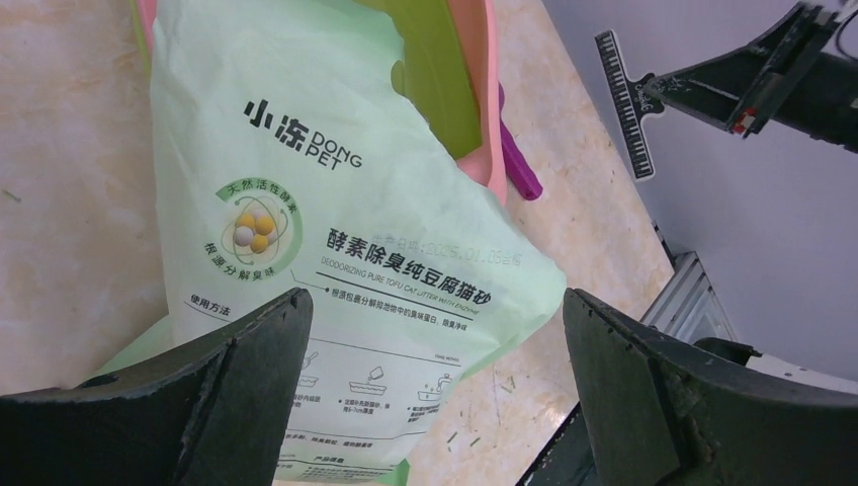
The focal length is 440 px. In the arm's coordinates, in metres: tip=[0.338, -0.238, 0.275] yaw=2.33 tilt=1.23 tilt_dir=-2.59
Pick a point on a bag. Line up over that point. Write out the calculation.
Bag: pixel (320, 199)
Going straight down, the gripper lands at: (331, 330)
Error right in the image ≈ -0.019 m
Error up in the image ≈ 0.065 m
Image right, in the arm's axes = (cos(yaw), sin(yaw)) = (cos(2.33), sin(2.33)) = (-0.688, 0.725)
Image up, in the arm's axes = (-sin(yaw), cos(yaw)) = (-0.725, -0.688)
Move = error right × image right + error up × image up = -0.019 × (-0.688, 0.725) + 0.065 × (-0.725, -0.688) = (-0.034, -0.058) m
Goal = tip + move = (0.338, -0.238) + (-0.034, -0.058) = (0.304, -0.296) m
Length of the move = √((-0.034)² + (-0.058)²) = 0.067 m
Lined up to begin with (within 0.02 m)? 0.067 ≥ 0.02, so no
